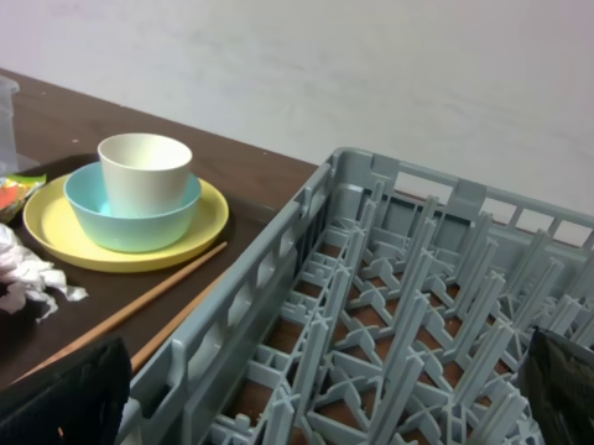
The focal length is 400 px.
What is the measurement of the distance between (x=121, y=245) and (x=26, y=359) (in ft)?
0.380

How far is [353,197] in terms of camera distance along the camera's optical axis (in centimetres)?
45.7

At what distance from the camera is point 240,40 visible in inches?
23.45

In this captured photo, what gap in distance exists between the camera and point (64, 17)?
689 mm

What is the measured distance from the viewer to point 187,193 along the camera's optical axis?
0.402 meters

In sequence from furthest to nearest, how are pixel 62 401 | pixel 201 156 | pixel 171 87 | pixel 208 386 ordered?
1. pixel 171 87
2. pixel 201 156
3. pixel 208 386
4. pixel 62 401

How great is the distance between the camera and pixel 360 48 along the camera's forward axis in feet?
1.773

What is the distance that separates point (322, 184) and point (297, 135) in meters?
0.261

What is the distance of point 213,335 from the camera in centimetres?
22.2

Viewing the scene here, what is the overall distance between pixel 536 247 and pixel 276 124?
40.5 centimetres

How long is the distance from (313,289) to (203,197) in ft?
0.579

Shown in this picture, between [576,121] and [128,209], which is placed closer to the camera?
[128,209]

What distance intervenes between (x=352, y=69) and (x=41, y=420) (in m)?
0.559

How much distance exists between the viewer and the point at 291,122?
0.621 metres

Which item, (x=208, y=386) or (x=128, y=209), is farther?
(x=128, y=209)

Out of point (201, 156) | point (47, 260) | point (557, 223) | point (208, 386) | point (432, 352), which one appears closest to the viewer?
point (208, 386)

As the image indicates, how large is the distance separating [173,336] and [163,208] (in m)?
0.198

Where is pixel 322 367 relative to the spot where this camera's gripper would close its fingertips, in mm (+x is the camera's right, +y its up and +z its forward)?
(13, -68, 188)

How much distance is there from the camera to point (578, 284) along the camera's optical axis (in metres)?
0.389

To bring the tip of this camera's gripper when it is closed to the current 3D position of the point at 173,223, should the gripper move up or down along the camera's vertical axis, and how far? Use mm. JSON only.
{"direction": "up", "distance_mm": 34}

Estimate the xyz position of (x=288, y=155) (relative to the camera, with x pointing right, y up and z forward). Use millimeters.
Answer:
(-12, 108, 646)

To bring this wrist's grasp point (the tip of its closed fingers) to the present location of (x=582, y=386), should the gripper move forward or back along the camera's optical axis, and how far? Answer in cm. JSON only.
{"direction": "back", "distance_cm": 2.2}

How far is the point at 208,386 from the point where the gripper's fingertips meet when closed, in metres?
0.145

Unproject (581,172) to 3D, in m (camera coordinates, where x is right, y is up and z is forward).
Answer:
(0.372, 0.066, 0.502)

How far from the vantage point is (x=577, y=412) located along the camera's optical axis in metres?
0.076

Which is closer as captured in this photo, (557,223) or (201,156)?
(557,223)

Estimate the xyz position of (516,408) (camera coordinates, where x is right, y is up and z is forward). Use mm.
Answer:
(111, -94, 196)
